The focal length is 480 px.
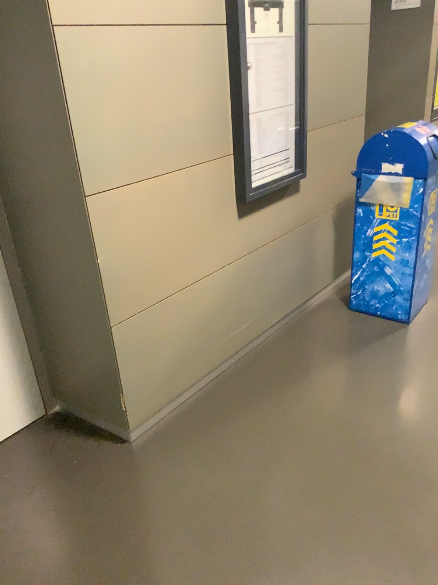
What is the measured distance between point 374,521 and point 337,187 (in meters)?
1.97

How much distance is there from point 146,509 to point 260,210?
1452 mm

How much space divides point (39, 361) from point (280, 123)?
1604 mm

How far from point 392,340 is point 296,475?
1.14 metres

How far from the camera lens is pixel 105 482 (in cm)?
190

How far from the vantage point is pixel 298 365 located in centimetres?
254

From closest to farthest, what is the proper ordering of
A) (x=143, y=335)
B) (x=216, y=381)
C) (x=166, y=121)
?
1. (x=166, y=121)
2. (x=143, y=335)
3. (x=216, y=381)

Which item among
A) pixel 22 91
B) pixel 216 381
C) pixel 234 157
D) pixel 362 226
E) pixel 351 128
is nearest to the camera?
pixel 22 91

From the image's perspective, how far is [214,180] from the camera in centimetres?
214

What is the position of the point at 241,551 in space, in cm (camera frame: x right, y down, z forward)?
(8, 87, 160)

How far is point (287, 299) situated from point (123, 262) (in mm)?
1291

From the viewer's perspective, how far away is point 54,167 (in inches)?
65.4

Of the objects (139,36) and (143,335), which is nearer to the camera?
(139,36)

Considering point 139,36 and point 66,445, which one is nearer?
point 139,36

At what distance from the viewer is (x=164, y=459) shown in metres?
1.99

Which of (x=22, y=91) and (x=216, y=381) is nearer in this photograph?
(x=22, y=91)

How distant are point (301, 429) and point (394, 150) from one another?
1.49 meters

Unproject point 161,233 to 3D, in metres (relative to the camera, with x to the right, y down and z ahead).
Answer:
(-0.23, -0.21, 1.96)

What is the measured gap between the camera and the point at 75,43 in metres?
1.48

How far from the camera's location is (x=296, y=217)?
273 centimetres

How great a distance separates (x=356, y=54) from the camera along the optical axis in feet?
9.24

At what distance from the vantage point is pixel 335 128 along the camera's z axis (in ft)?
9.32

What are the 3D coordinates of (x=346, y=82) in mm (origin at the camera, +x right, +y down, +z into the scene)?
(751, -1187, 2826)
